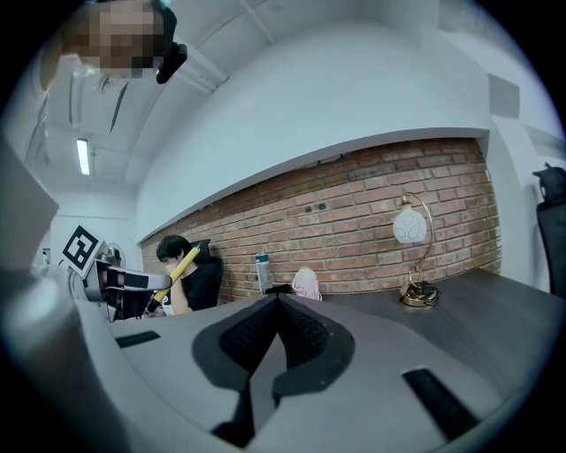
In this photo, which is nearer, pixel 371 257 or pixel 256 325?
pixel 256 325

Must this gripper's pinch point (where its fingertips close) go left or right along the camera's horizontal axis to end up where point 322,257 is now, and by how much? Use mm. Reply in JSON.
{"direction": "right", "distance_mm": 213}

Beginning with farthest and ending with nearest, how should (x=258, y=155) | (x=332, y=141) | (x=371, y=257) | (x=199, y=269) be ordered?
(x=199, y=269) > (x=258, y=155) > (x=371, y=257) > (x=332, y=141)

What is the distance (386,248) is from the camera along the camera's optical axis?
50.7 centimetres

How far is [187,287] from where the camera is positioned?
2.074 ft

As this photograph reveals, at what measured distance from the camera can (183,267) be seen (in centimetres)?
20.8

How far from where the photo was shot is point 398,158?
1.555 feet

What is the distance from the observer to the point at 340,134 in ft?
1.556

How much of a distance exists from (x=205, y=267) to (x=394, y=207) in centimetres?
111.0

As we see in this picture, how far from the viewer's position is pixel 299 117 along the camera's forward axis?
1.813ft

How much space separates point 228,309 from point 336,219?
622mm

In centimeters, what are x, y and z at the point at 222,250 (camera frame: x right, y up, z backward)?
(-43.8, -16.0, -95.3)

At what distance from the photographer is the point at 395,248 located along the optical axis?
48.9 centimetres

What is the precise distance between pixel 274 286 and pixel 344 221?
0.516m

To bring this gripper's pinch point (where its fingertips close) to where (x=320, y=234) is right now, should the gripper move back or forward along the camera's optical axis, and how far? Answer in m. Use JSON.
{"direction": "forward", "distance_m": 0.539}

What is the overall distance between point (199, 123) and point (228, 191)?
94.0cm

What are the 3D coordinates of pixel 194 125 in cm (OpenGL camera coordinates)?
(-90.9, 109.7, -104.5)

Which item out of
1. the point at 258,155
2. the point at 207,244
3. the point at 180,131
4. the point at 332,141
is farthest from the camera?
the point at 180,131

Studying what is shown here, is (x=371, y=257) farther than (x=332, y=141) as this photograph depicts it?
Yes

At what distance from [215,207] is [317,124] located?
900 millimetres

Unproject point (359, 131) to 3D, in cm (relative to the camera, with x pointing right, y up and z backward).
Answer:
(33.0, 41.1, -43.8)

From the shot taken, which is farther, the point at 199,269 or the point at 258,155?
the point at 199,269

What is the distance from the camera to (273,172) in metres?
0.679

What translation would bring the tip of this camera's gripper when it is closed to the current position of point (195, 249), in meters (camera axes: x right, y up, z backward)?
(-0.157, 0.014, -0.126)

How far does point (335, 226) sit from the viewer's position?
0.614 m

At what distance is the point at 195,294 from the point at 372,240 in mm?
909

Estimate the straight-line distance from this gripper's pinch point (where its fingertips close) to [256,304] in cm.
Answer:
1.9
